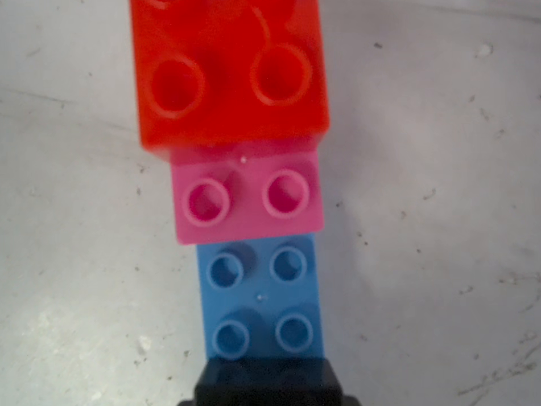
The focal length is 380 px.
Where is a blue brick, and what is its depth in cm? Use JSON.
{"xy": [256, 278], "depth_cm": 10.0}
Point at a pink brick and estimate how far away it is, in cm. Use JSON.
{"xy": [242, 197], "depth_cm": 9.1}
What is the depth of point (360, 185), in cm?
12.3
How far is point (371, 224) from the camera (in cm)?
12.3
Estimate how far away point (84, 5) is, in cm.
12.2
